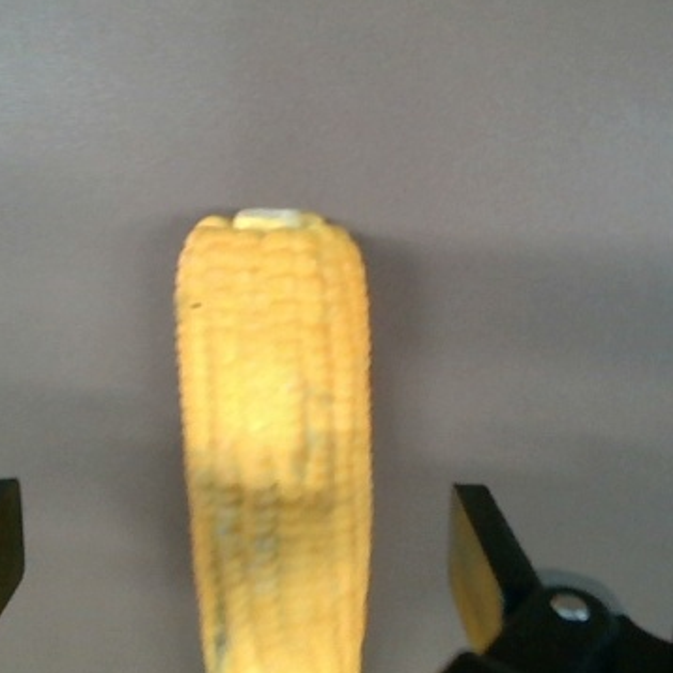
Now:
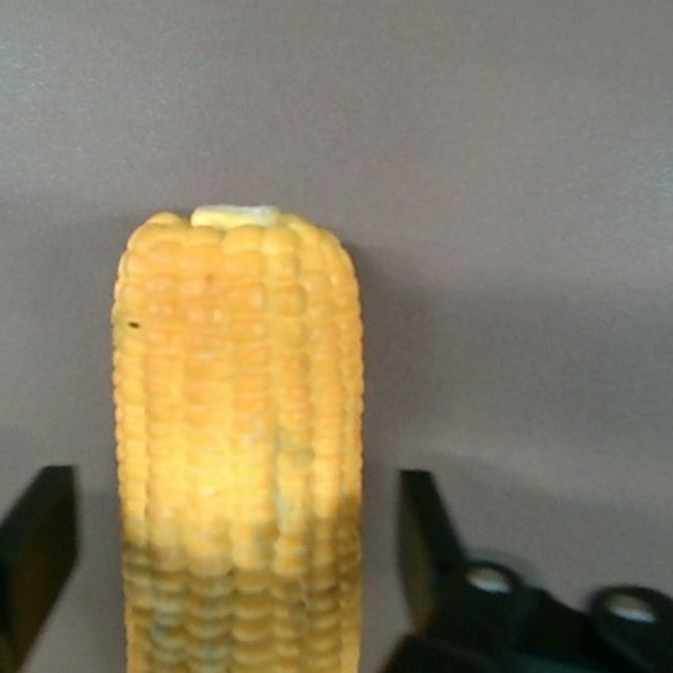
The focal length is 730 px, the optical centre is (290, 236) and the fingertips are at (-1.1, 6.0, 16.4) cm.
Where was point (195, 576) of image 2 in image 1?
[247, 489]
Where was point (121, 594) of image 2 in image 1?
[188, 508]
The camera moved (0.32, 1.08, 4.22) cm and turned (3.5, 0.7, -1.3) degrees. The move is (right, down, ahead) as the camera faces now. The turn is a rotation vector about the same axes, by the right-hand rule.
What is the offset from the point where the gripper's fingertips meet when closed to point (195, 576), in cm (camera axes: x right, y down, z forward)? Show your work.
In image 1: (247, 489)
Lens distortion: small
Without the rotation = (247, 489) rotated by (-3.5, -0.7, 1.3) degrees = (231, 539)
Shift in y = 539 - 576 = -37 px
Pixels from centre = 539 - 236 = 303 px
Depth = (focal length * move down - pixels from centre * move ahead) / shift = (730 * 1.08 - 303 * 4.22) / (-37) = (788.4 - 1278.66) / (-37) = -490.26 / (-37) = 13.3 cm
Right of the camera = (x - centre x) * depth / focal length = (195 - 290) * 13.3 / 730 = -1.7 cm
Down from the camera = (y - centre y) * depth / focal length = (576 - 236) * 13.3 / 730 = 6.2 cm
Offset = (right, down, depth) - fingertips = (-1.7, 6.2, 13.3) - (-1.1, 6.0, 16.4) = (-0.6, 0.2, -3.1) cm
Between the fingers? maybe
